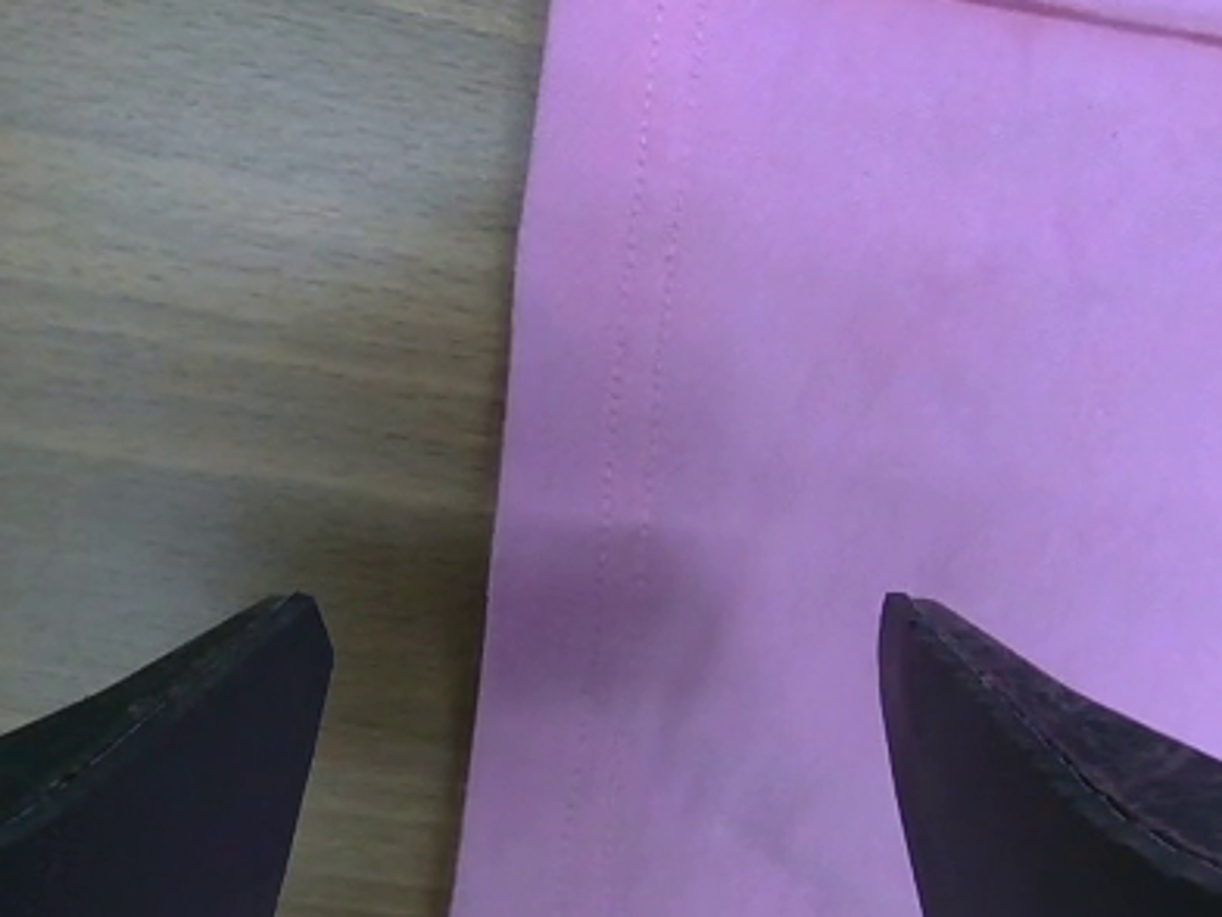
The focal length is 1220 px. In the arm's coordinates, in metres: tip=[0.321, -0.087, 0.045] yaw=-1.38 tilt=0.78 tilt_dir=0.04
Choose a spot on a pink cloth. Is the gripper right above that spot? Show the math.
Pink cloth: pixel (1080, 223)
Going straight down, the gripper lands at: (577, 572)
Offset right in the image ≈ 0.076 m
Offset up in the image ≈ 0.051 m
Image right, in the arm's axes = (cos(yaw), sin(yaw)) = (cos(-1.38), sin(-1.38)) = (0.190, -0.982)
Image up, in the arm's axes = (-sin(yaw), cos(yaw)) = (0.982, 0.190)
Move = offset right × image right + offset up × image up = 0.076 × (0.190, -0.982) + 0.051 × (0.982, 0.190) = (0.065, -0.065) m
Goal = tip + move = (0.321, -0.087) + (0.065, -0.065) = (0.386, -0.152) m
Distance to move = √(0.065² + (-0.065)²) = 0.092 m
Lined up (within 0.02 m)? 0.092 ≥ 0.02, so no
